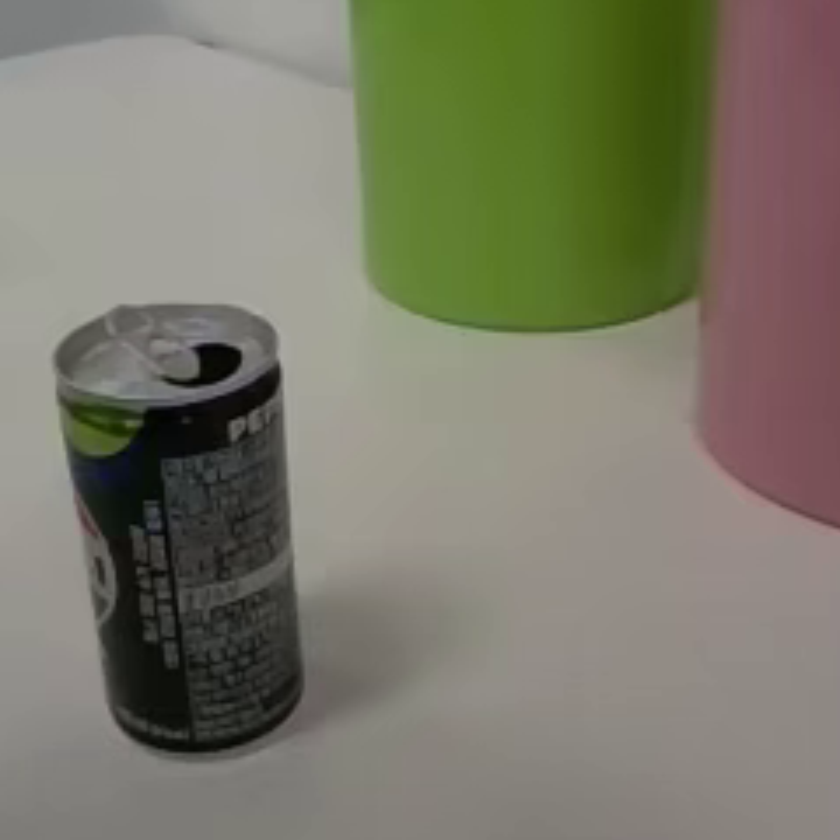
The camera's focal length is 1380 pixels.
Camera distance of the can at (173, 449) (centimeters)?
30.3cm.

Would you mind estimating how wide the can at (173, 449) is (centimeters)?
4.8cm.

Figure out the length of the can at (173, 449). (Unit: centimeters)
11.1cm.

